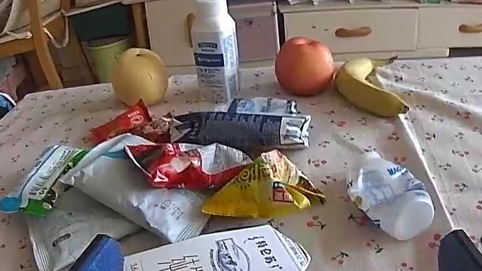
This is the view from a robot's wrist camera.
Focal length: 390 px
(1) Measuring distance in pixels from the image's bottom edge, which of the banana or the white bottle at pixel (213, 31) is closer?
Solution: the banana
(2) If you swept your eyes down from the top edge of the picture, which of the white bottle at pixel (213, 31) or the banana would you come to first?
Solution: the white bottle
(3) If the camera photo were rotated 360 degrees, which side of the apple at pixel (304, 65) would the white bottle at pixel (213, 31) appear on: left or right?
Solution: left
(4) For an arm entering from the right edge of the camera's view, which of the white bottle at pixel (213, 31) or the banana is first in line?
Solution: the banana
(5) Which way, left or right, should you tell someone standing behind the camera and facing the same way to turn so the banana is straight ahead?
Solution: right
